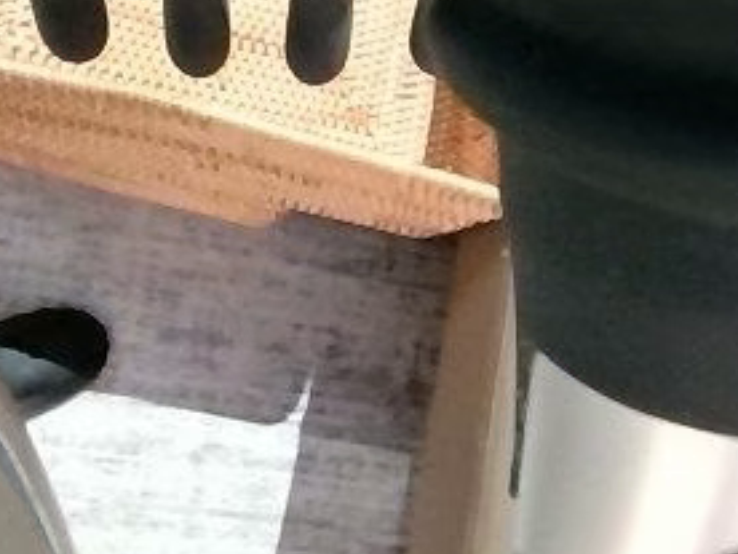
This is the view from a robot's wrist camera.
distant one of the spot at pixel (736,509), the spot at pixel (132,188): The spot at pixel (132,188).
far object the spot at pixel (514,244) vs the spot at pixel (600,20): The spot at pixel (514,244).
d(the spot at pixel (600,20), the spot at pixel (736,509)): 4.8 centimetres.
distance camera to the spot at pixel (364,81): 55.9 centimetres.
the spot at pixel (594,381) z distance from camera: 8.2 centimetres.
